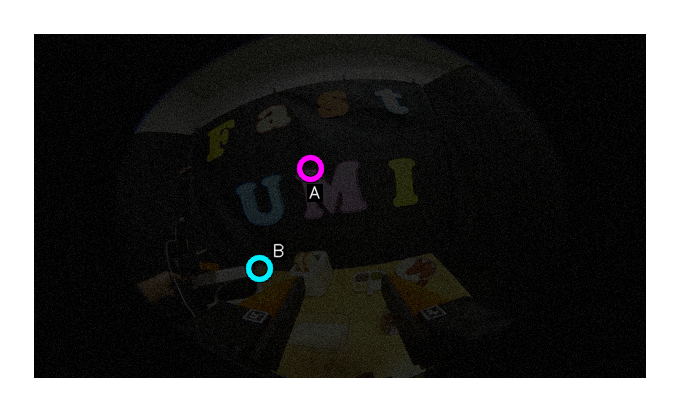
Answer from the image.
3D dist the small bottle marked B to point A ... 694 mm
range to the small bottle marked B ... 694 mm
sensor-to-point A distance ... 815 mm
